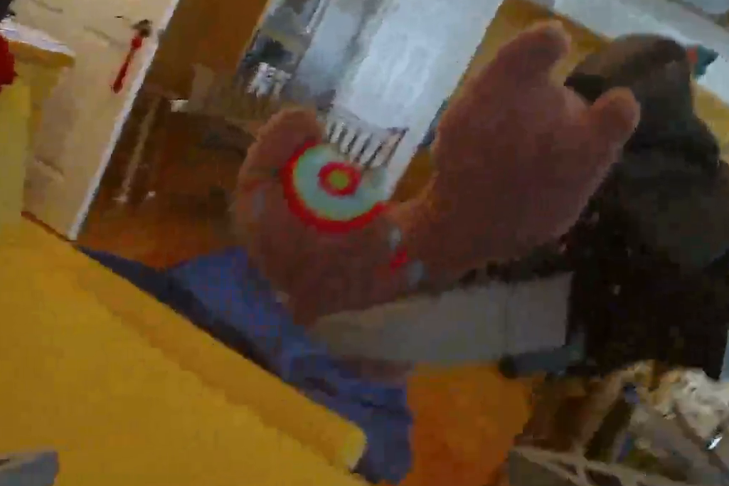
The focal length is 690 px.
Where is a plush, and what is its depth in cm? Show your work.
Position in the image: (525, 148)
Edge pixels: (242, 239), (637, 109)
Size in pixels = sqrt((637 - 242)^2 + (239 - 109)^2) = 416 px
Physical size: about 11.1 cm
Depth = focal length * physical size / size in pixels = 690 * 11.1 / 416 = 18.4 cm
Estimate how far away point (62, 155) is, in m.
2.704
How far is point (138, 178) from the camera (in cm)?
370.7
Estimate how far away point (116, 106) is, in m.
2.643
